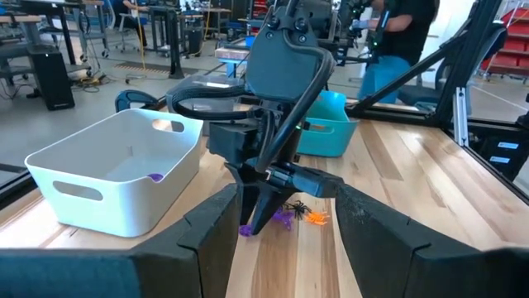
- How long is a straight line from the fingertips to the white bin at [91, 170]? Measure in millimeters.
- Around 366 mm, I'd say.
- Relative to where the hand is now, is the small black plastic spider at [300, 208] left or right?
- For the small black plastic spider at [300, 208], it's right.
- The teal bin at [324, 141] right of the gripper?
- yes
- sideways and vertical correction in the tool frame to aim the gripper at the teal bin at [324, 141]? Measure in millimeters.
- In the end effector's frame, pointing the fingers straight at the teal bin at [324, 141] calls for a shift of 94 mm right and 95 mm down.
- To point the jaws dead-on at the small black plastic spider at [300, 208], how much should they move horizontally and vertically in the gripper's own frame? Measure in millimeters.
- Aligning the claw with the small black plastic spider at [300, 208] in the gripper's own frame takes 36 mm right and 145 mm down.
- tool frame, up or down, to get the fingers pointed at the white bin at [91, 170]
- In the tool frame, pointing straight at the white bin at [91, 170] requires the gripper to move down.
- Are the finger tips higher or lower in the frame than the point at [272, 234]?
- In the frame, the finger tips appear higher than the point at [272, 234].
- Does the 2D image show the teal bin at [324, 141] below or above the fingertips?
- In the 2D image, the teal bin at [324, 141] is above the fingertips.
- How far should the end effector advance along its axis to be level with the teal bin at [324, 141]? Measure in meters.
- Around 0.369 m forward.
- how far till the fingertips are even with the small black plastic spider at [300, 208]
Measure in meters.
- Around 0.227 m to go.
